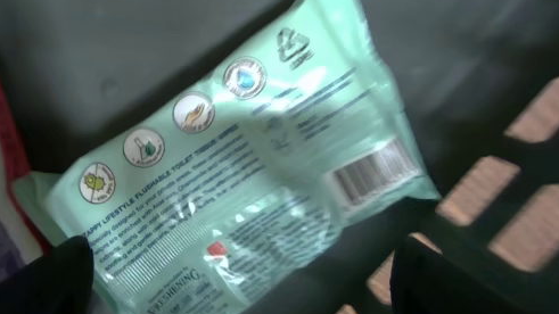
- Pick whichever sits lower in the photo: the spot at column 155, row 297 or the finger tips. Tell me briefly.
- The spot at column 155, row 297 is lower in the photo.
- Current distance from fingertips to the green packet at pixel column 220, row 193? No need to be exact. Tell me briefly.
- Close to 3 centimetres.
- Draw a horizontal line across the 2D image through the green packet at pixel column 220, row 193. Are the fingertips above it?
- No.
